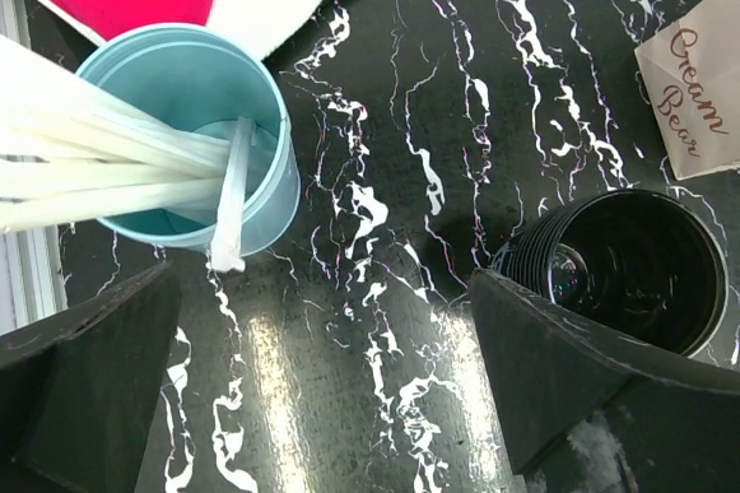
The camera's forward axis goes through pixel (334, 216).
**Question:** Report the 3D vector pointing from the gripper's fingertips to the black cup. Axes: x right, y down, z forward. Units: centimetres.
**Answer:** 17.8, 0.7, 14.8

